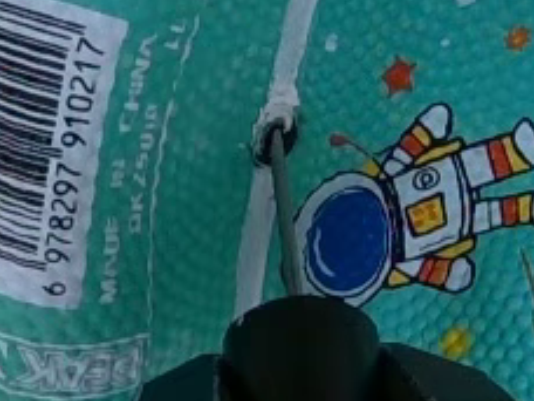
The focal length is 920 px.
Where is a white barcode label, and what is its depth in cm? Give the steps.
Location: (36, 118)
Endpoints: (10, 299), (61, 3)
Apparent size = √((61 - 10)² + (299 - 3)²) = 300 px
True size ≈ 3.3 cm
Distance from the camera = focal length × true size / apparent size = 920 × 3.3 / 300 = 10.1 cm
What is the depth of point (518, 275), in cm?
11.7
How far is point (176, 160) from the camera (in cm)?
11.2
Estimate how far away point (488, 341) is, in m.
0.117
